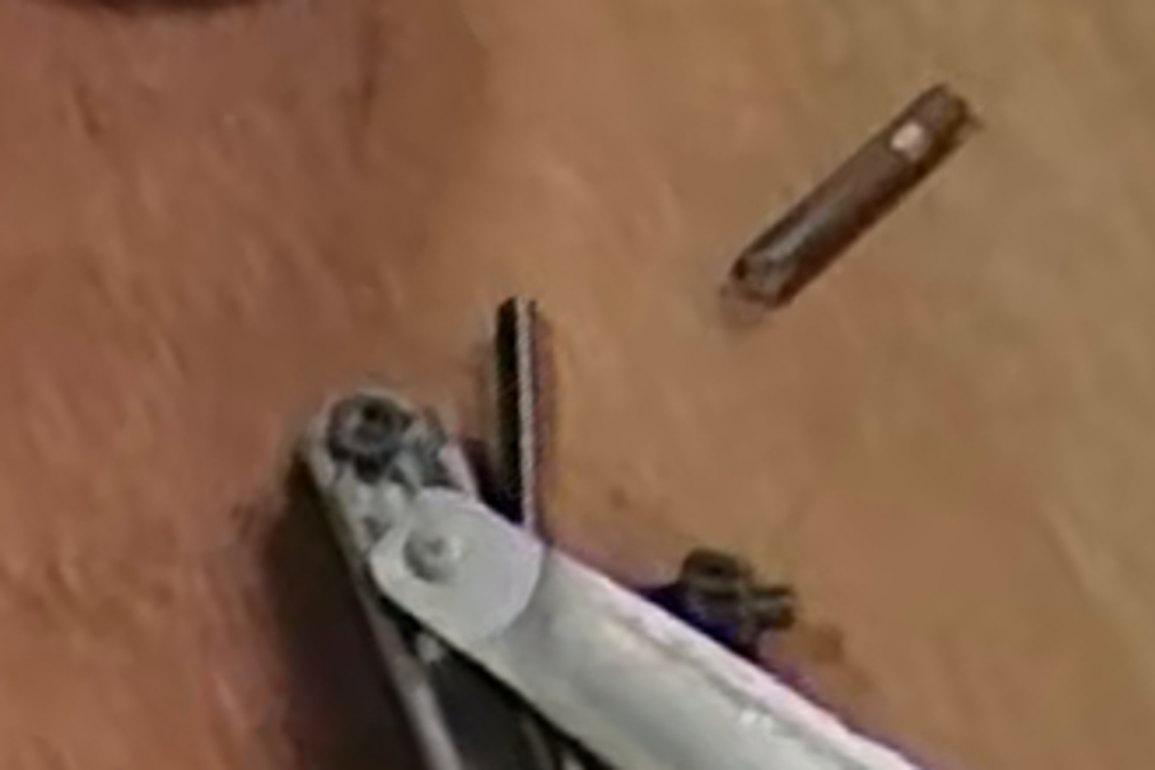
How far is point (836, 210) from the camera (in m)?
0.409
